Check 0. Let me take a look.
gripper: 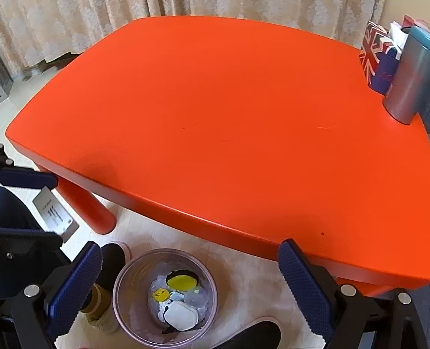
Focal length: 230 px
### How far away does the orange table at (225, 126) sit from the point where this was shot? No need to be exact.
~266 millimeters

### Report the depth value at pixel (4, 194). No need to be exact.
~224 millimeters

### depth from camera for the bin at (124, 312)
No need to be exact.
~387 millimeters

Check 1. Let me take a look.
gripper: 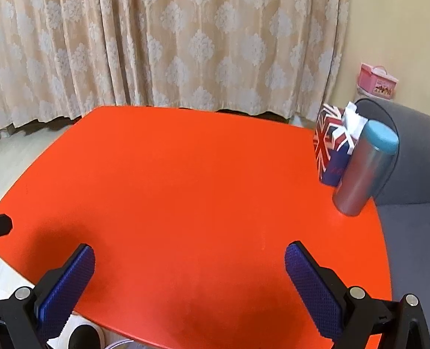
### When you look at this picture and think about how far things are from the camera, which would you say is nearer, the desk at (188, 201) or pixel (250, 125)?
the desk at (188, 201)

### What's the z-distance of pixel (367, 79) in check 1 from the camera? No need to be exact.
~1058 millimeters

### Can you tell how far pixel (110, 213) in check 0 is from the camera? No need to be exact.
~671 millimeters

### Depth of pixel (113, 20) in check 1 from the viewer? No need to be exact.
~897 millimeters

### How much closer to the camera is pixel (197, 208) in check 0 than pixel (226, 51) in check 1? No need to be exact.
912 millimeters

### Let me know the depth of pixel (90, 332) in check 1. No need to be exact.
~497 millimeters

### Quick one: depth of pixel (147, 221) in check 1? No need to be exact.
~328 millimeters

